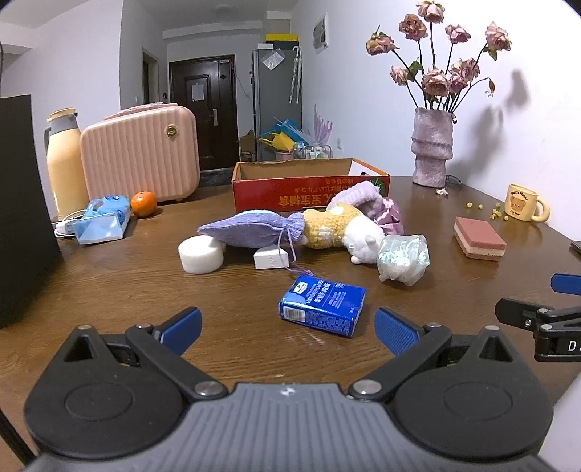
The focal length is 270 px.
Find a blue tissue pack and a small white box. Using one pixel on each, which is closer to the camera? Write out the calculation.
Blue tissue pack: at (320, 305), depth ≈ 24.4 cm
Small white box: at (270, 257), depth ≈ 34.2 cm
Comparison: 24.4 < 34.2
Answer: blue tissue pack
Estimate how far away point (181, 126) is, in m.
0.545
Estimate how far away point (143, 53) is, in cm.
253.1
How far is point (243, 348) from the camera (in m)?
0.232
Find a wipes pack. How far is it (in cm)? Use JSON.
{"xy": [104, 219], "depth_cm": 41.7}
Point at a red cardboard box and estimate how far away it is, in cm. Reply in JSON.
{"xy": [309, 188], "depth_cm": 52.2}
